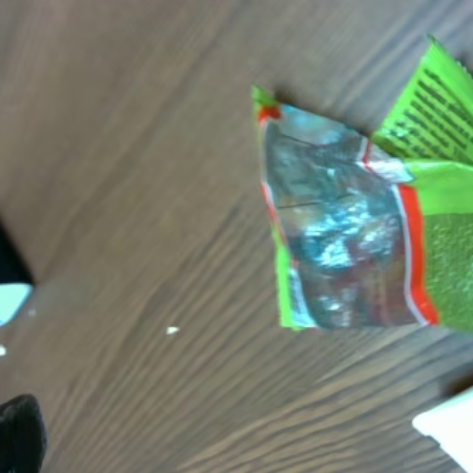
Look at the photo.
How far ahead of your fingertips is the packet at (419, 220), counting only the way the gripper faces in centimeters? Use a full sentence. The forward distance from the fingertips along the approach axis to the packet at (419, 220) is 13.3 cm.
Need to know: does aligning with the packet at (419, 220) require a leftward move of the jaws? No.
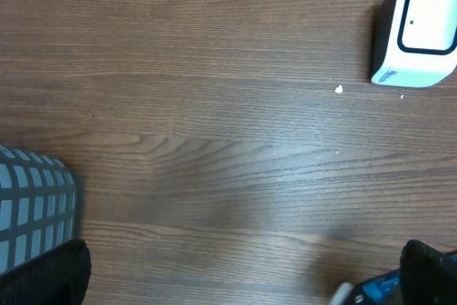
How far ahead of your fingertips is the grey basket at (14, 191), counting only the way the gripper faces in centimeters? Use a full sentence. The forward distance from the fingertips along the approach axis to the grey basket is 14.3 cm.
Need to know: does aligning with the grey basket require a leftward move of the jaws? Yes.
